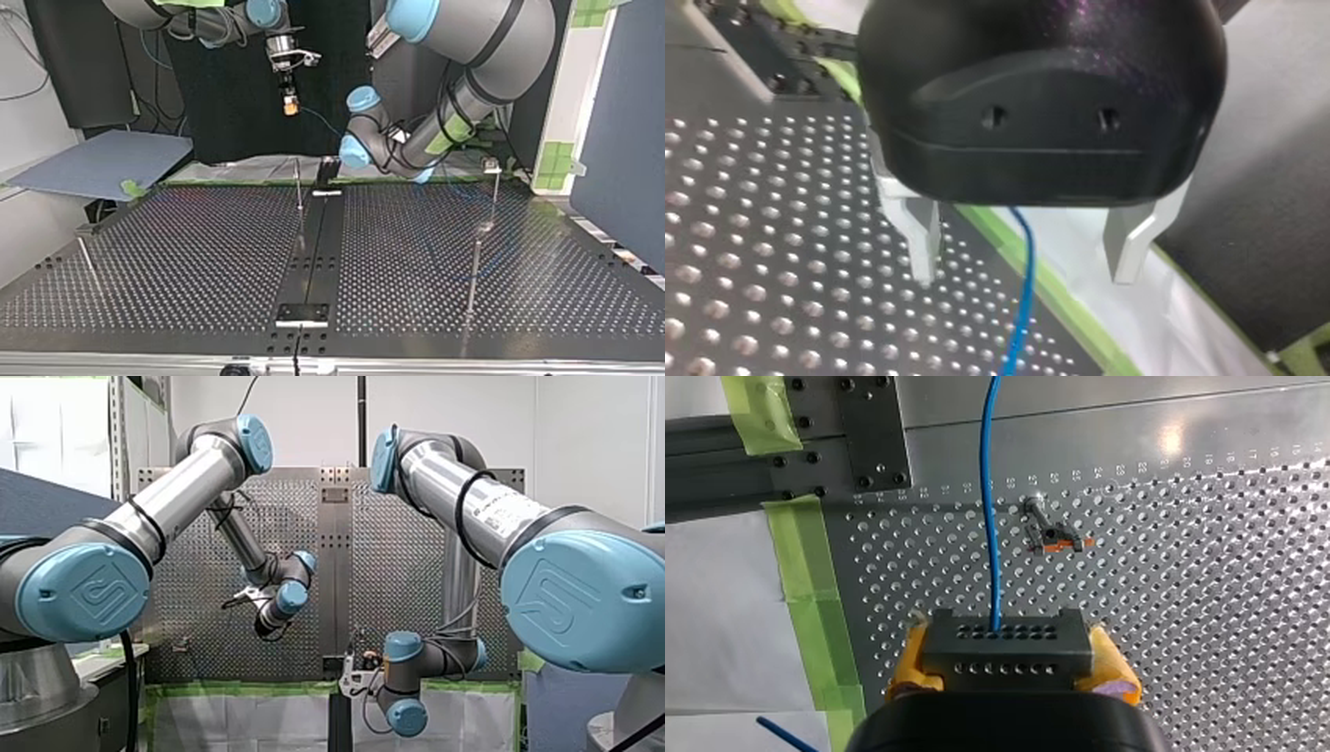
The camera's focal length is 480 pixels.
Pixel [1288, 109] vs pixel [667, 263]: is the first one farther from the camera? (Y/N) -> Y
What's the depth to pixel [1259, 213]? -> 0.741 metres
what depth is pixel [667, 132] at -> 0.251 metres
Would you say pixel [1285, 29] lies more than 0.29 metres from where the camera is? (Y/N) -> Y
